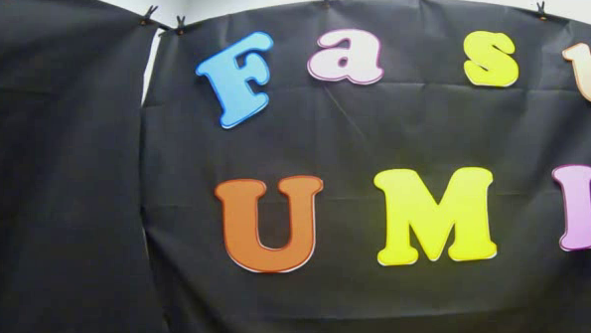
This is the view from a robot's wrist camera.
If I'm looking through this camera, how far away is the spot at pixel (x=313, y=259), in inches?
31 in
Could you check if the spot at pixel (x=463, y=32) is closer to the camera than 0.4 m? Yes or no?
No
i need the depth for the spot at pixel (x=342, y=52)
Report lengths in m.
0.90 m
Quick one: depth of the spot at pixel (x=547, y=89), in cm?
72 cm
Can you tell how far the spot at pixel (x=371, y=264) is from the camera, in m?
0.76 m
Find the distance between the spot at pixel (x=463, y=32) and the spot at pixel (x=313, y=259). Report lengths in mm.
905 mm
